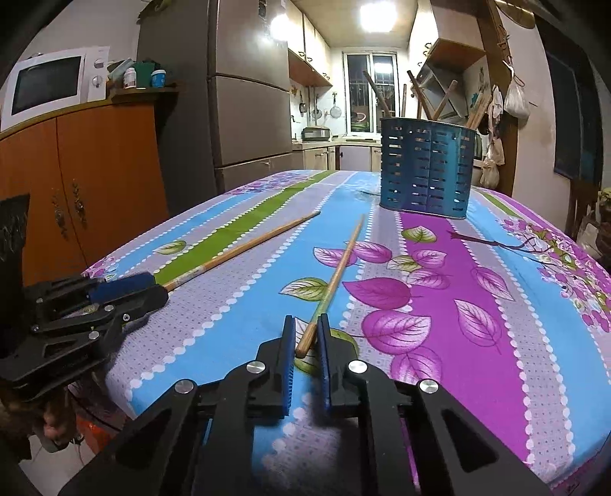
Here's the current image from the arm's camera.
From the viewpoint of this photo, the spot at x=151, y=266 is twenty-one centimetres away.
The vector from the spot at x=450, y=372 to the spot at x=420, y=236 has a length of eighteen centimetres.
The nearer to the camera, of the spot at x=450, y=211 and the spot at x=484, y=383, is the spot at x=484, y=383.
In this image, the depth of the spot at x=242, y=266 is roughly twenty centimetres.
